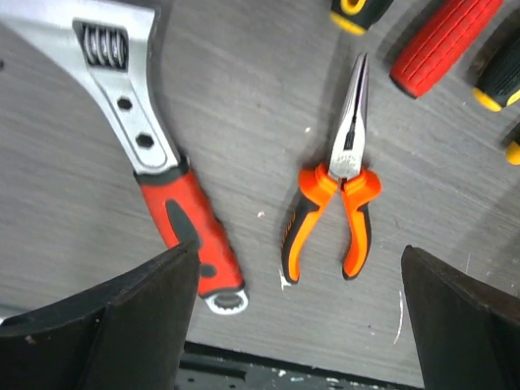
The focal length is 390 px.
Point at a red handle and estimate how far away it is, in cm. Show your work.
Location: (448, 33)
Edge pixels: (429, 19), (465, 50)
Span in the image = sqrt((465 - 429)^2 + (50 - 19)^2) = 48 px
Actual span ≈ 2.2 cm
Distance from the camera = focal length * actual span / span in the image = 390 * 2.2 / 48 = 17.9 cm
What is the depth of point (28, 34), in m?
0.155
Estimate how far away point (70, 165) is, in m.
0.210
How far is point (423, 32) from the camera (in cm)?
17.7
